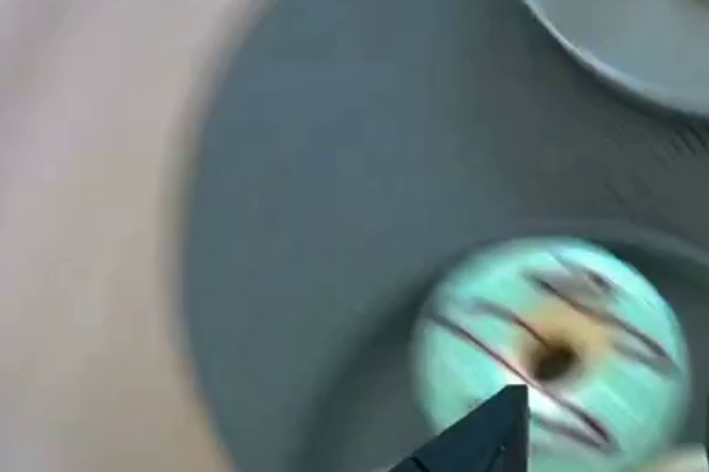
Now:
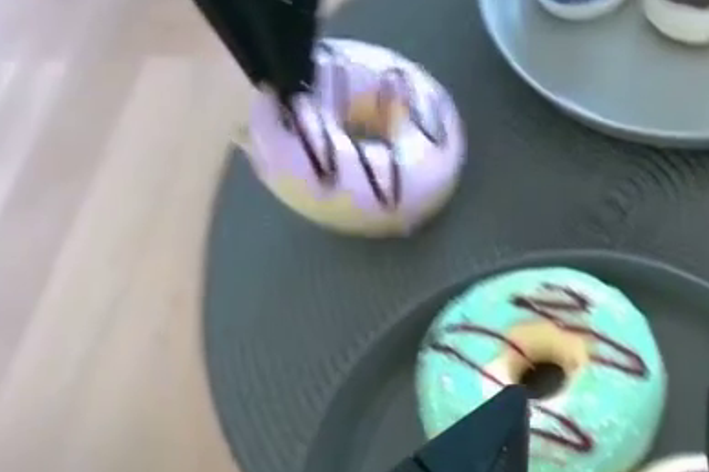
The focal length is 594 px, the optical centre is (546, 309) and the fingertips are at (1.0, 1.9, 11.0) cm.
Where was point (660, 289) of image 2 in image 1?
[677, 271]
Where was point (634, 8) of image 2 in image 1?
out of view
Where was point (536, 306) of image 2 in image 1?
[552, 287]
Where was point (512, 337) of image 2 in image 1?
[526, 319]
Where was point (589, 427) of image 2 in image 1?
[602, 418]
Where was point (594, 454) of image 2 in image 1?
[606, 447]
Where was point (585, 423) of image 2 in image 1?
[598, 414]
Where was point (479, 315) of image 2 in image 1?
[492, 293]
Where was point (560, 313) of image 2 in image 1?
[576, 297]
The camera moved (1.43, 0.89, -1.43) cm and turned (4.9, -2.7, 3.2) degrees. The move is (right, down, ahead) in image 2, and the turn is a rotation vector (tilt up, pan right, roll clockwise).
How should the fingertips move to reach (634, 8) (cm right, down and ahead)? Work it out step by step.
In image 1: out of view, so can't triangulate
Depth by eye ≈ 27.8 cm
Right of the camera = (x − centre x) × depth / focal length = (634 − 546) × 27.8 / 594 = 4.1 cm
Down from the camera = (y − centre y) × depth / focal length = (8 − 309) × 27.8 / 594 = -14.1 cm
Offset = (right, down, depth) − fingertips = (4.1, -14.1, 27.8) − (1.0, 1.9, 11.0) = (3.1, -16.0, 16.8) cm
If I closed now, would that point be between the fingertips? no
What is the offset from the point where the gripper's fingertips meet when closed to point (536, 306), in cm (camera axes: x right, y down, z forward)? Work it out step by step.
In image 1: (552, 287)
Lens distortion: small
With the camera's turn undone = (552, 287) rotated by (-4.9, 2.7, -3.2) degrees = (580, 337)
Shift in x = 580 − 536 = 44 px
Pixels from centre = 580 − 546 = 34 px
Depth = (focal length × move right − pixels from centre × move ahead) / shift = (594 × 1.43 − 34 × (-1.43)) / 44 = (849.42 − (-48.62)) / 44 = 898.04 / 44 = 20.4 cm
Right of the camera = (x − centre x) × depth / focal length = (536 − 546) × 20.4 / 594 = -0.3 cm
Down from the camera = (y − centre y) × depth / focal length = (306 − 309) × 20.4 / 594 = -0.1 cm
Offset = (right, down, depth) − fingertips = (-0.3, -0.1, 20.4) − (1.0, 1.9, 11.0) = (-1.3, -2.0, 9.4) cm
If I closed now, would that point be between the fingertips? no
